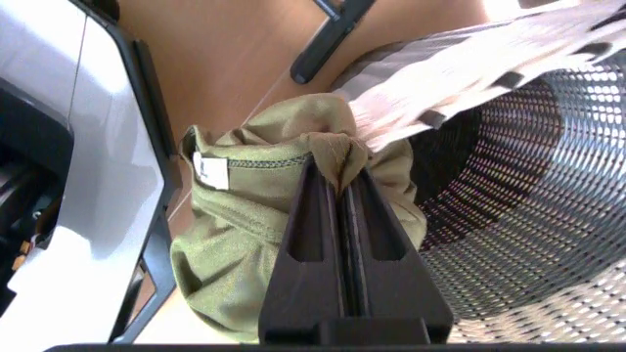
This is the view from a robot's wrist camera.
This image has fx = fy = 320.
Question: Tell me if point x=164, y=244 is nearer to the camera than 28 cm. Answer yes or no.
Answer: No.

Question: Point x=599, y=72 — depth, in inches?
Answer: 15.8 in.

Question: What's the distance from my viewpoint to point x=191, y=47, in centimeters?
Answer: 52.8 cm.

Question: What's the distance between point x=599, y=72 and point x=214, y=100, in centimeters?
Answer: 56.5 cm.

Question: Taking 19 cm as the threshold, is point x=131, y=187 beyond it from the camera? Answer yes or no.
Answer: Yes.

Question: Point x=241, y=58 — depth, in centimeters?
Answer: 54.4 cm.

